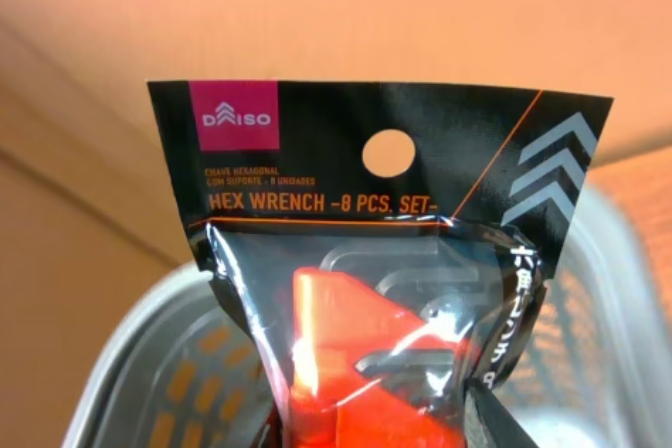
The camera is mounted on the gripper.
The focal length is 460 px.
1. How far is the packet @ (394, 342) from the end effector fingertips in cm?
1.7 centimeters
